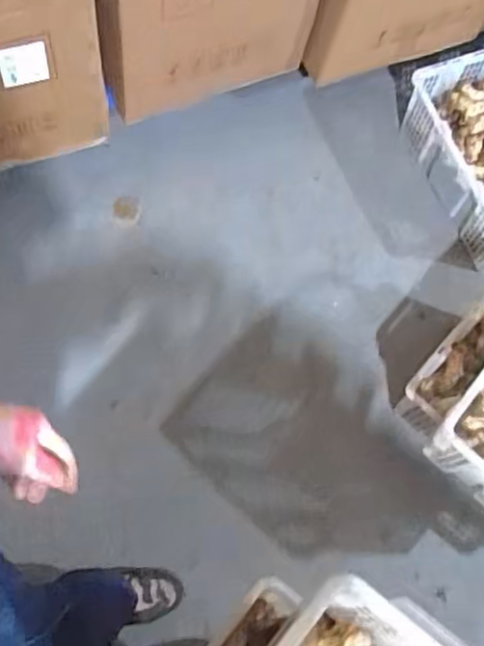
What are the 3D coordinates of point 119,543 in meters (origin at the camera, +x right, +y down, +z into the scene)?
(-0.237, 0.424, 1.155)

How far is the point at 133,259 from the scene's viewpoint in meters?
1.389

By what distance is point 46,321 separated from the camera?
4.237ft

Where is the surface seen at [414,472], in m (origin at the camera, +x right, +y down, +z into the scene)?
(0.349, 0.317, 1.319)

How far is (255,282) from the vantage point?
1399mm

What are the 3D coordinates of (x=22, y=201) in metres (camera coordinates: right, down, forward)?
(-0.469, -0.247, 1.349)

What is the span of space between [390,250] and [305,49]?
463mm

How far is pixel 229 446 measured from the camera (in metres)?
1.299

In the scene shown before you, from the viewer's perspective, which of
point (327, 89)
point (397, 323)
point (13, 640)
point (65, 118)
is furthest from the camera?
point (327, 89)

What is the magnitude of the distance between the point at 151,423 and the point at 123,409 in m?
0.066

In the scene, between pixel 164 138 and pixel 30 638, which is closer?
pixel 30 638

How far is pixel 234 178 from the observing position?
1.463 metres

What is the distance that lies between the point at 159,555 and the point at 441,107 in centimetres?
112.0

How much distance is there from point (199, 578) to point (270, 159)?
0.911 meters

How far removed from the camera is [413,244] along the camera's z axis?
151.0 centimetres

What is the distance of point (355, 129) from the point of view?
5.263ft

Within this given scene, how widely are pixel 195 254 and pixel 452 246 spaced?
0.573 metres

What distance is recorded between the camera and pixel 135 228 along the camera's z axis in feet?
4.639

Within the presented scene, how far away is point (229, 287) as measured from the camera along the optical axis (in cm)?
139.4

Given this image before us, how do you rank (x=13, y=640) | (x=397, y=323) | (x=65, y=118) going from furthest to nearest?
1. (x=397, y=323)
2. (x=65, y=118)
3. (x=13, y=640)

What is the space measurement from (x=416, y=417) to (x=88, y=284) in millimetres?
735

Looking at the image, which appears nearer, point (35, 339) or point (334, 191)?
point (35, 339)
